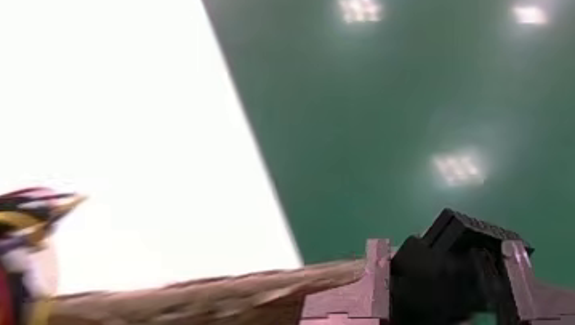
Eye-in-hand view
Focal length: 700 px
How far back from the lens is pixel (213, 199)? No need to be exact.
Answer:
616 mm.
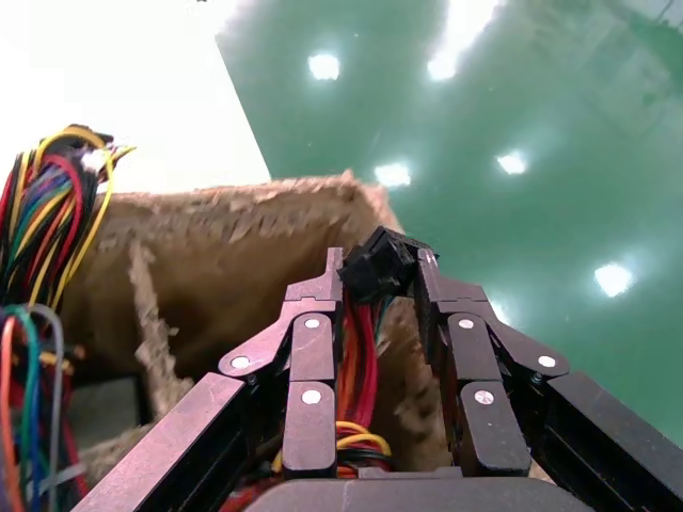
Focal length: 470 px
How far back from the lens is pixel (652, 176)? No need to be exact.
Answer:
2400 mm.
